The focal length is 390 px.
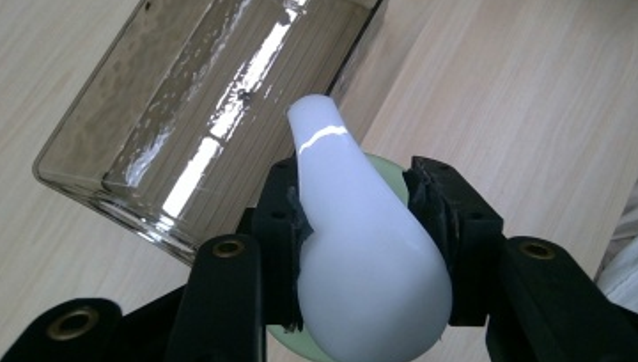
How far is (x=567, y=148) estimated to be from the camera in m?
0.33

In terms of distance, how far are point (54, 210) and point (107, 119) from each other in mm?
100

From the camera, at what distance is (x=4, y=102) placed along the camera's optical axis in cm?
34.5

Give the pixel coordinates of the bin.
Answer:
[218, 100]

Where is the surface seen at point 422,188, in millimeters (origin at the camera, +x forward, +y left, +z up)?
(106, -29, -2)

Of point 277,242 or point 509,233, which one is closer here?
point 277,242

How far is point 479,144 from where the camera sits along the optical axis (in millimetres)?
330

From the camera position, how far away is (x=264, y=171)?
33.2 centimetres

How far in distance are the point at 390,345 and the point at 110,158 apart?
321 mm

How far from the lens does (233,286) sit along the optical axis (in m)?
0.06

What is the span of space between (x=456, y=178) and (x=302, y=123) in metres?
0.06

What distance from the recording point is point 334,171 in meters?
0.10

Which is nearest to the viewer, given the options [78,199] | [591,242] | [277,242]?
[277,242]

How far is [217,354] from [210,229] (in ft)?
0.94

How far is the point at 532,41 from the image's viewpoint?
34.2 centimetres

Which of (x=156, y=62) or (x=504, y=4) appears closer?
(x=156, y=62)

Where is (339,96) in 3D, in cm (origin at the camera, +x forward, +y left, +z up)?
(30.6, -1.6, 6.7)

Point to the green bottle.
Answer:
(392, 169)

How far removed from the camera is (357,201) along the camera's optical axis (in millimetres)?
90
